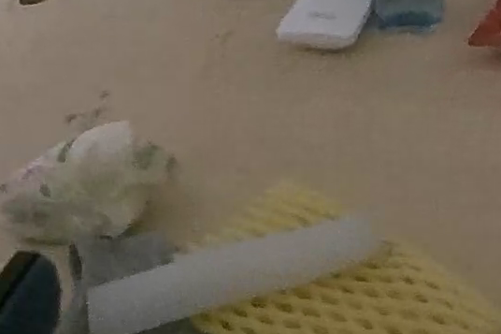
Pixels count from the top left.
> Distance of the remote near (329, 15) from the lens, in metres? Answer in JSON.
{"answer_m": 0.34}
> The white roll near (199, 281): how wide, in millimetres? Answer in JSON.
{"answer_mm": 20}
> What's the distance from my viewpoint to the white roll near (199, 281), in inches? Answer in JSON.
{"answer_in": 7}
